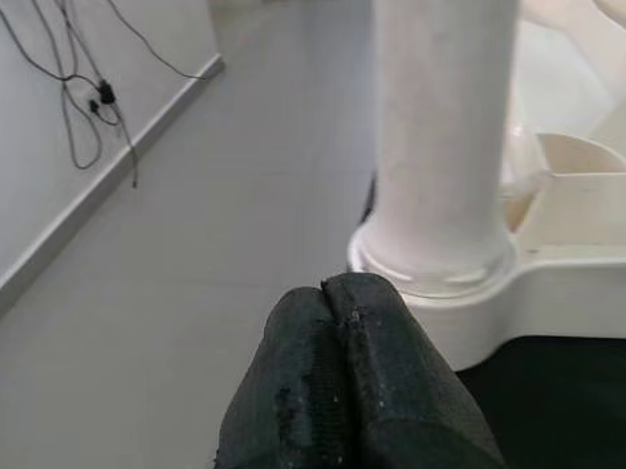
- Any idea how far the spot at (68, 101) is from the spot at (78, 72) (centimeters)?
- Approximately 9 centimeters.
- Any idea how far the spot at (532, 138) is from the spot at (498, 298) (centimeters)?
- Approximately 8 centimeters.
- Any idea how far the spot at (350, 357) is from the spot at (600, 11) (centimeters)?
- Approximately 40 centimeters.
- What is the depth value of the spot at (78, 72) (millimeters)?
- About 1407 millimeters from the camera.
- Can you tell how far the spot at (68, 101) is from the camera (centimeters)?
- The depth is 138 centimeters.
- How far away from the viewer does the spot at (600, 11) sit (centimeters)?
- I'd estimate 38 centimeters.
